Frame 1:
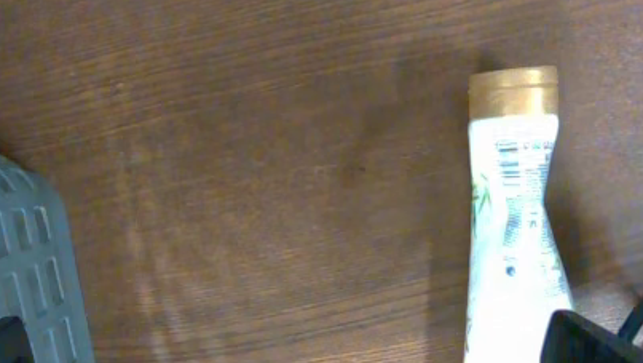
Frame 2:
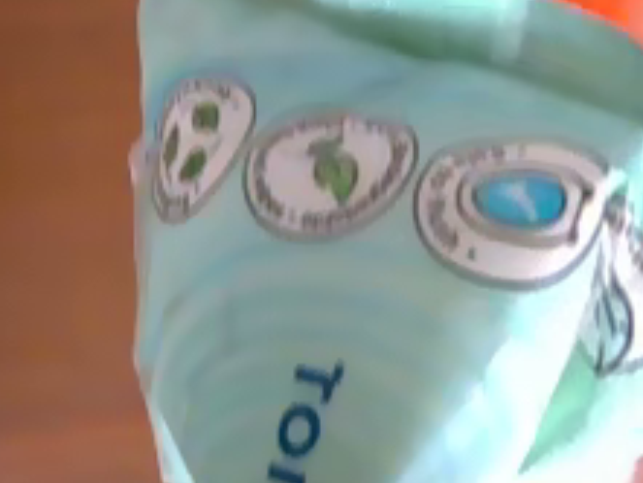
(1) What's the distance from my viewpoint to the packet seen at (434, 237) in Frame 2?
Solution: 3.4 inches.
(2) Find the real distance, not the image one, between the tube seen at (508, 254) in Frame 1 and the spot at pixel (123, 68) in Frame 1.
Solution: 10.9 inches.
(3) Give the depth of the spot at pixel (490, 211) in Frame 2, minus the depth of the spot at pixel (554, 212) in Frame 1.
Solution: -9.8 inches.
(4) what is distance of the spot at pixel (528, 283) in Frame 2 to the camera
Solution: 3.4 inches.
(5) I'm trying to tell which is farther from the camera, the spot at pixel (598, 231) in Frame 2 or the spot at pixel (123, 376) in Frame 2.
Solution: The spot at pixel (123, 376) in Frame 2.
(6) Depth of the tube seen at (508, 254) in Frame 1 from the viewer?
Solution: 12.0 inches.
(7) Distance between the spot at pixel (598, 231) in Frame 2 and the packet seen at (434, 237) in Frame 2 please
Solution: 0.7 inches.
